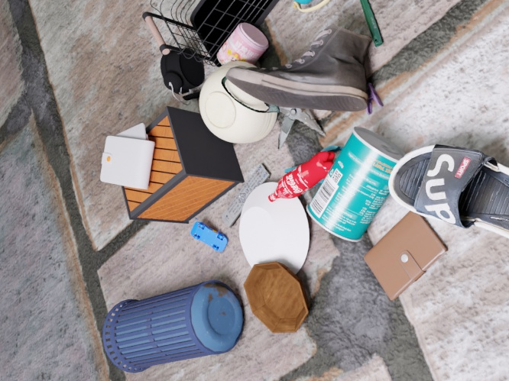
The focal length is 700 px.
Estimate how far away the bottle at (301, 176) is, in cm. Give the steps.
Edge pixels: (269, 200), (335, 154)
Physical span across the line of sight: about 13.1 cm
Apparent span = sqrt((335 - 269)^2 + (200 - 154)^2) = 80 px
Distance = focal length * physical span / apparent span = 700 * 13.1 / 80 = 114.6 cm
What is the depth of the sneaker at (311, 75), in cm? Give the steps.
Edge pixels: (229, 70), (371, 73)
Physical span across the line of sight: about 22.9 cm
Apparent span = sqrt((371 - 229)^2 + (73 - 70)^2) = 142 px
Distance = focal length * physical span / apparent span = 700 * 22.9 / 142 = 112.9 cm
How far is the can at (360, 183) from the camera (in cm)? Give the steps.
Edge pixels: (384, 138), (329, 233)
Physical span across the line of sight: about 16.6 cm
Apparent span = sqrt((384 - 329)^2 + (233 - 138)^2) = 110 px
Distance = focal length * physical span / apparent span = 700 * 16.6 / 110 = 105.6 cm
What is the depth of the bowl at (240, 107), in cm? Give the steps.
Edge pixels: (221, 65), (256, 142)
Physical span across the line of sight: about 14.9 cm
Apparent span = sqrt((256 - 221)^2 + (142 - 65)^2) = 85 px
Distance = focal length * physical span / apparent span = 700 * 14.9 / 85 = 122.7 cm
